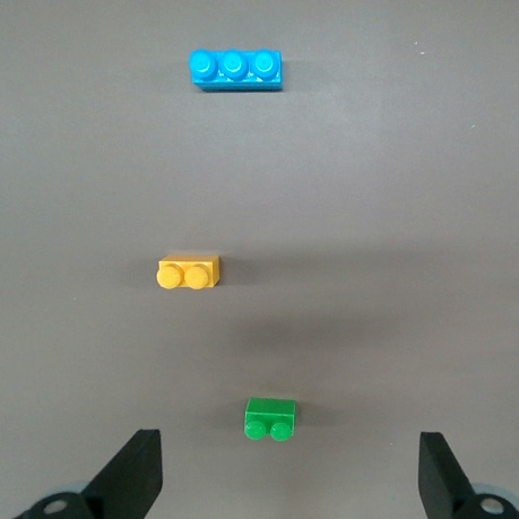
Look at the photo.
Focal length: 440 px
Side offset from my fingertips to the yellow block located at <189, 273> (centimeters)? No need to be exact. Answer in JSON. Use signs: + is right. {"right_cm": -14}
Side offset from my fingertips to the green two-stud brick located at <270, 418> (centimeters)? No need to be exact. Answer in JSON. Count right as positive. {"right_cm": -5}
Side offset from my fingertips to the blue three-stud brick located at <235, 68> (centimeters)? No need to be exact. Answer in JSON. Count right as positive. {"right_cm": -8}
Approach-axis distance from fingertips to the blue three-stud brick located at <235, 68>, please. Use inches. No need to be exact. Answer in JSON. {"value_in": 12}
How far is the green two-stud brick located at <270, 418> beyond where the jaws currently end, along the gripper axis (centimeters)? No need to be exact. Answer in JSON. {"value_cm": 38}
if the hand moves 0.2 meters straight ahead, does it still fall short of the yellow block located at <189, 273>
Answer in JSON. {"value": true}
